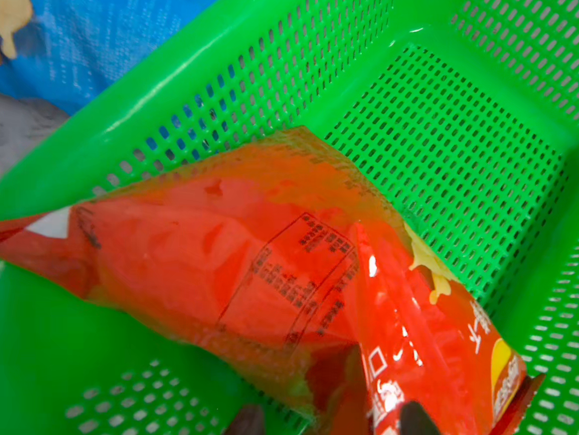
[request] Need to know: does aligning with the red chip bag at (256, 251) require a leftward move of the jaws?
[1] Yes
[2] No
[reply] [1] Yes
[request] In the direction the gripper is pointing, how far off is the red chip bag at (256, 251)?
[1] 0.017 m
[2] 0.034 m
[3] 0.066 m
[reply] [2] 0.034 m
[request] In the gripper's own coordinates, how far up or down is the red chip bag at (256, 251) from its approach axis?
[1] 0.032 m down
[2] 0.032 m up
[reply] [2] 0.032 m up
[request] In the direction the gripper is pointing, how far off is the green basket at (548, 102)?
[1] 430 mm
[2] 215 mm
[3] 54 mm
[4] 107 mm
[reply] [2] 215 mm
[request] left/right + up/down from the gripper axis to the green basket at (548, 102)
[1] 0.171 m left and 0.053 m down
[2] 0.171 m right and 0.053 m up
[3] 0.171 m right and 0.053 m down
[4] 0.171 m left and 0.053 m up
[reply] [2] 0.171 m right and 0.053 m up
